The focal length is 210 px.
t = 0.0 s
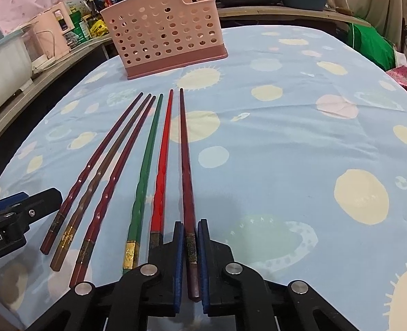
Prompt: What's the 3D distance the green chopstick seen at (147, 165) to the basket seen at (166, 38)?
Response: 23.8 cm

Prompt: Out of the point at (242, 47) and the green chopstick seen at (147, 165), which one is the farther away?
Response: the point at (242, 47)

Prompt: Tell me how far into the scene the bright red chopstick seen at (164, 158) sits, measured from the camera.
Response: 17.6 cm

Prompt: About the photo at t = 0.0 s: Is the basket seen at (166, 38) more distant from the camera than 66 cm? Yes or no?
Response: no

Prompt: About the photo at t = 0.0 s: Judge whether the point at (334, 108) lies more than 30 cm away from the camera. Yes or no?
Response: no

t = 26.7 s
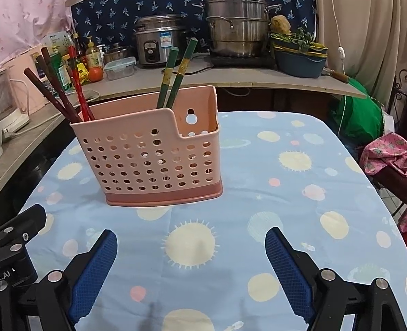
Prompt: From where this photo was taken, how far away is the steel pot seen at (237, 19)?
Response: 68.5 cm

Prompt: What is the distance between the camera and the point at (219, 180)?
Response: 30.0 cm

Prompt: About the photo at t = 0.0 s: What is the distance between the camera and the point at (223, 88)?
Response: 24.5 cm

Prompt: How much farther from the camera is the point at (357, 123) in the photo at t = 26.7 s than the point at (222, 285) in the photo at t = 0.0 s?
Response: 70.3 cm

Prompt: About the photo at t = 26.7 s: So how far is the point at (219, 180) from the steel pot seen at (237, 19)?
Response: 71.7 cm

